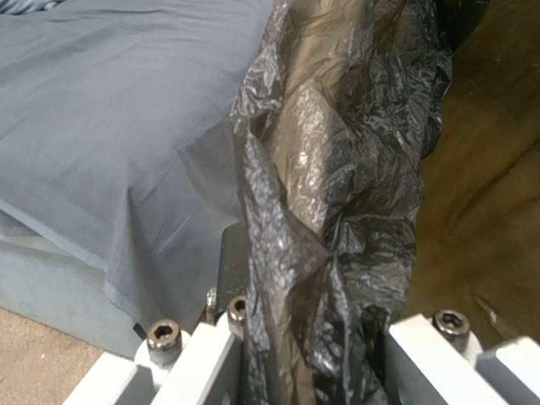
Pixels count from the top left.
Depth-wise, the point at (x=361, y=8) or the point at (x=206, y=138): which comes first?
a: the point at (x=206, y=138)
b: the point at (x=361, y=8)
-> b
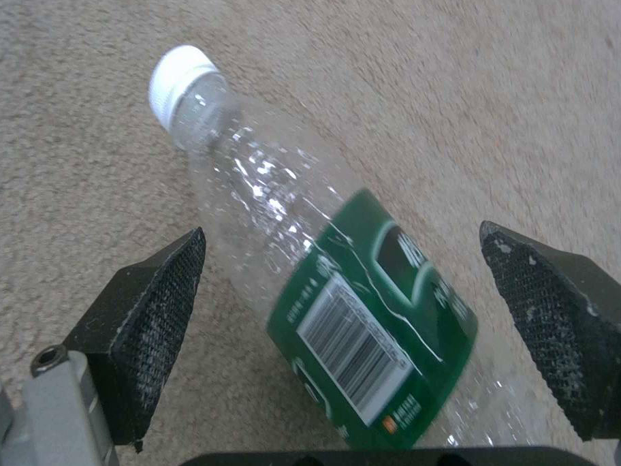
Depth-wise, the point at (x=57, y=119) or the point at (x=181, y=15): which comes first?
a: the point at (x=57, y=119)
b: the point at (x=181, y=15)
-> a
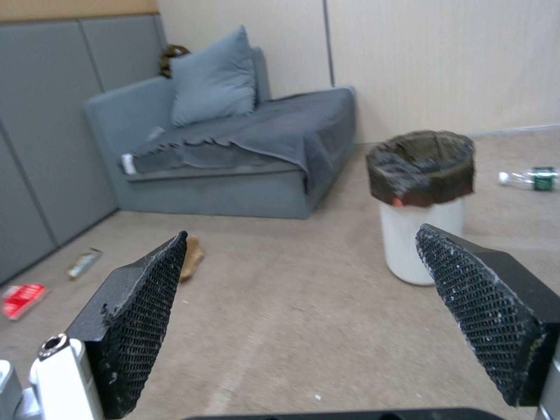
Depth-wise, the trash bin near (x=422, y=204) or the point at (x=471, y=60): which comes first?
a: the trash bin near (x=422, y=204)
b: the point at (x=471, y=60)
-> a
